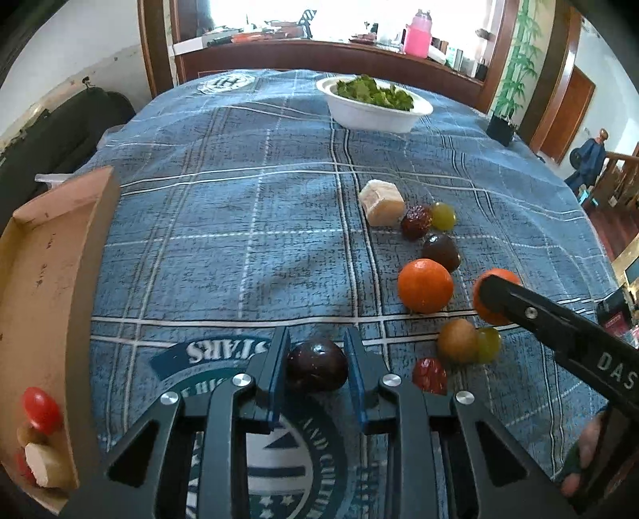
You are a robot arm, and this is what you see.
I want to know how far the spot at pixel (299, 159) is from the camera. -> Approximately 223 mm
I want to know how far the spot at pixel (501, 369) is from the camera. -> Approximately 121 mm
I want to know how far the spot at pixel (217, 193) is from the camera. -> Approximately 192 mm
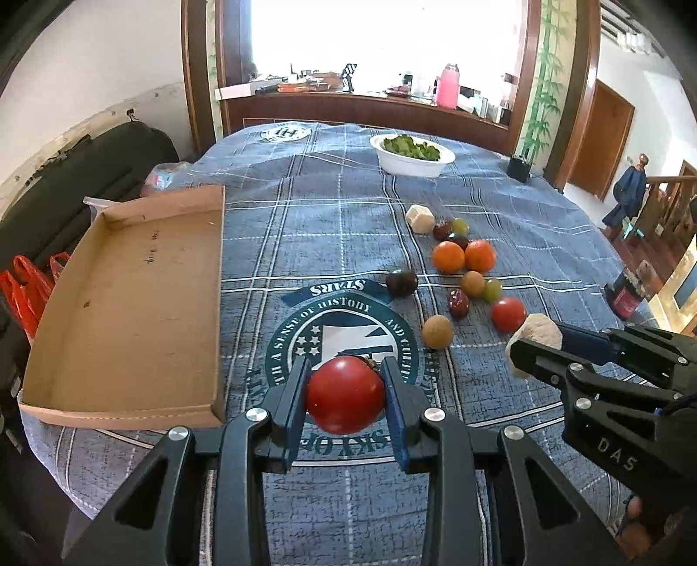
I want to know how far the spot at pixel (238, 217) is from the camera. -> Approximately 322 mm
I want to know how far the spot at pixel (397, 281) is from the camera. -> Approximately 232 mm
I want to know how far the spot at pixel (310, 154) is from the camera. -> Approximately 418 mm
